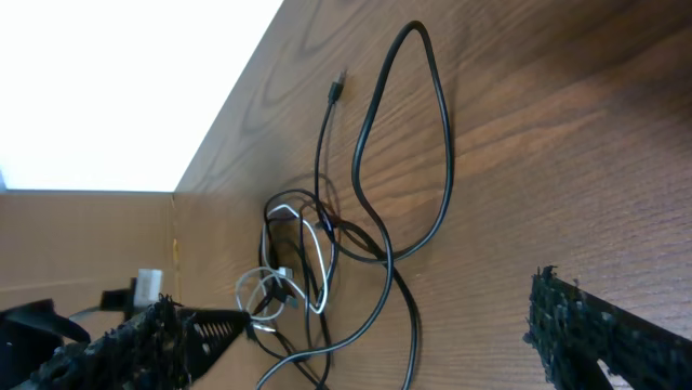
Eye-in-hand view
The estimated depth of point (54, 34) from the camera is 45.7 centimeters.
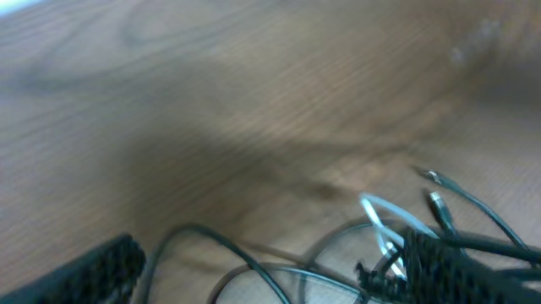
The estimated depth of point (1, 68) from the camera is 23.5 centimeters.
